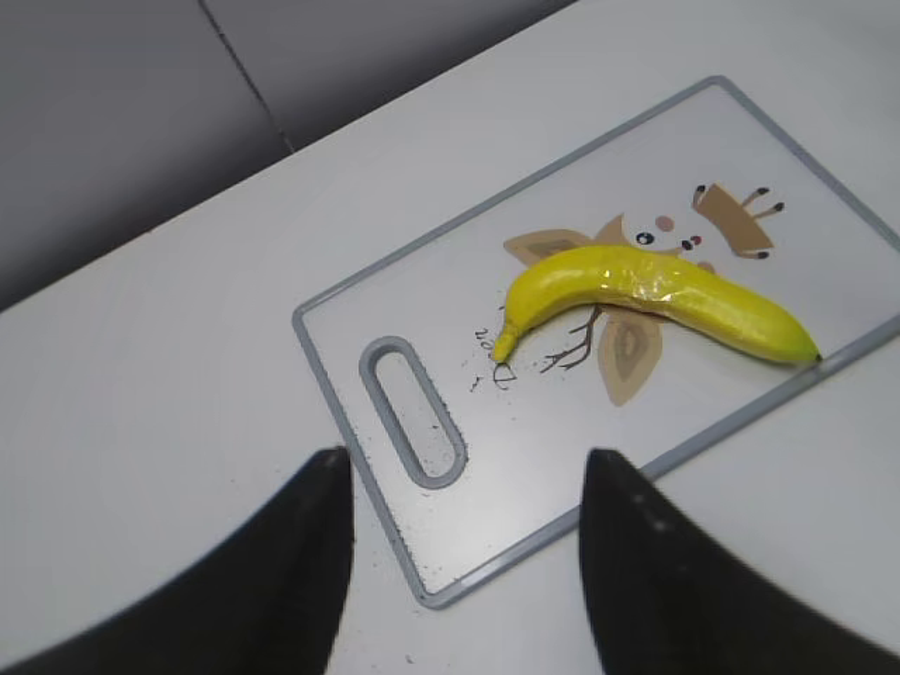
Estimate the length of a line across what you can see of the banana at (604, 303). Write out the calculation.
Actual size ≈ 15.6 cm
Endpoints: (506, 303), (774, 303)
Apparent size = 774 − 506 = 268 px
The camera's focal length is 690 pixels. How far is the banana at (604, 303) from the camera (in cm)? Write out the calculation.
Distance = focal length × actual size ÷ apparent size = 690 × 15.6 ÷ 268 = 40.2 cm
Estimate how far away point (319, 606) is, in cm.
9.7
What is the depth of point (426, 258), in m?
0.510
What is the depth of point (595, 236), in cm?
48.1
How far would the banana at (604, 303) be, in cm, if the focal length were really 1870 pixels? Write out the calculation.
Distance = focal length × actual size ÷ apparent size = 1870 × 15.6 ÷ 268 = 108.9 cm
